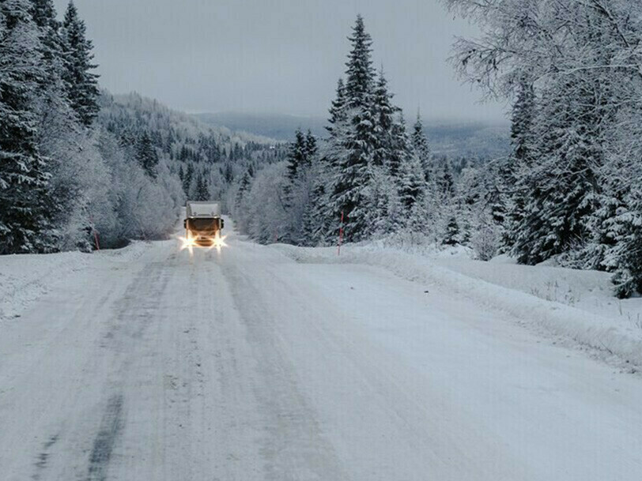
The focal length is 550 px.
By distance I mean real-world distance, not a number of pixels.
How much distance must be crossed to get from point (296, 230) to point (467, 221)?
1800 cm

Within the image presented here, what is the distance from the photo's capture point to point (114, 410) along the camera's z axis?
5.07 meters

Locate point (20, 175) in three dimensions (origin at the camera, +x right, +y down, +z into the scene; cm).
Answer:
(-1282, -277, 2304)

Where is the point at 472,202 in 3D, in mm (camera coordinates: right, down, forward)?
(18290, -4590, 66233)

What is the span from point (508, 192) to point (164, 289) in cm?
2934

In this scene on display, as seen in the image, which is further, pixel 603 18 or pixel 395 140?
pixel 395 140

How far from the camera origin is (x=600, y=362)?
708cm

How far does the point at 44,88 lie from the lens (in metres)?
29.4

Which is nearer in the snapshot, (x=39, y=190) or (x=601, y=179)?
(x=601, y=179)

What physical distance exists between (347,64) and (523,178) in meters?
18.1

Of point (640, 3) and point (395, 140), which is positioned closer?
point (640, 3)

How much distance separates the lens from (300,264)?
59.2 ft

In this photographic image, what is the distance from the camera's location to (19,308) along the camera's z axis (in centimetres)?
900

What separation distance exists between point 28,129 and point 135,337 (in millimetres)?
20092

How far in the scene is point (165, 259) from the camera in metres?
20.4

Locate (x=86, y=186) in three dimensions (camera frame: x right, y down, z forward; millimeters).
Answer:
(-14397, -3303, 33202)

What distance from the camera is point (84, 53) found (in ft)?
132

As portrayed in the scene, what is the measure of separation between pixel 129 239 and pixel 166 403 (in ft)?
176

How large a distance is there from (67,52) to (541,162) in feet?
100

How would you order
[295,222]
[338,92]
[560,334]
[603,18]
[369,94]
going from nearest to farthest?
1. [560,334]
2. [603,18]
3. [369,94]
4. [338,92]
5. [295,222]

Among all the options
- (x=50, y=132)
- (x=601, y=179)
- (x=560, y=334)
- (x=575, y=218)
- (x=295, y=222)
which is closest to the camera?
(x=560, y=334)

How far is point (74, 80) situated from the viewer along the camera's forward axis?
128 ft

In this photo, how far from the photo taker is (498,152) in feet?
68.4
